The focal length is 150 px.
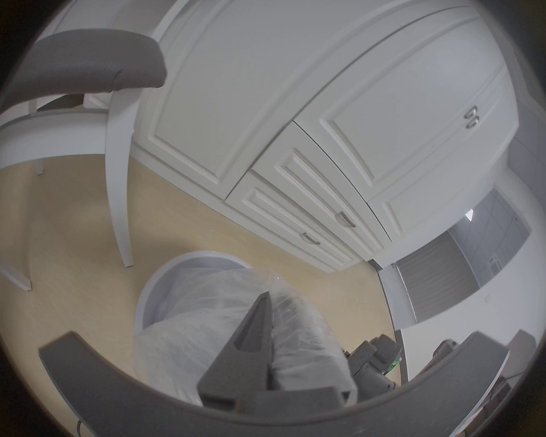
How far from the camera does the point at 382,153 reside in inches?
14.57

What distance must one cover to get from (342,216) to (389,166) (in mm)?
244

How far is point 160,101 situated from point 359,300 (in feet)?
5.353

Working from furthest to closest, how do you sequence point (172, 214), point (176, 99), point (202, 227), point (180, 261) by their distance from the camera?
point (202, 227) > point (172, 214) > point (176, 99) > point (180, 261)

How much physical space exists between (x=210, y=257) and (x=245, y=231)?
0.417m

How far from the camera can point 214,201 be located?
1.813 ft

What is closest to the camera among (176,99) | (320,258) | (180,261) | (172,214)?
(180,261)

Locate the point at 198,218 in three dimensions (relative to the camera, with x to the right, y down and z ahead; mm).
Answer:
(-279, -1, 514)

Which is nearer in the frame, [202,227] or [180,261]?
[180,261]

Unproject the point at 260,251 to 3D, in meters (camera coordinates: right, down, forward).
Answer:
(-0.055, 0.142, 0.635)

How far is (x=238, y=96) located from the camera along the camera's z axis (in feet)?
0.989

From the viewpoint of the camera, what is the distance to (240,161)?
16.90 inches

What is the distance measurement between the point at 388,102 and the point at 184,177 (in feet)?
2.276

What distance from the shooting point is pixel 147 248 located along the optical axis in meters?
0.338

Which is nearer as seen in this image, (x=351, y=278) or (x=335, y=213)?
(x=335, y=213)

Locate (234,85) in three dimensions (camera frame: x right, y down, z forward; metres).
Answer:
(-0.095, -0.331, 0.282)

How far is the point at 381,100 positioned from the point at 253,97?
13.41 inches

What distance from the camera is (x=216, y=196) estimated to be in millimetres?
534

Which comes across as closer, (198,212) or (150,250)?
(150,250)

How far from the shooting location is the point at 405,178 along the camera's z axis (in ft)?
1.355

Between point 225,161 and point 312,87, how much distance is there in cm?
31.9

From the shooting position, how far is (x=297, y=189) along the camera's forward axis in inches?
18.41

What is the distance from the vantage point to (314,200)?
1.620 ft
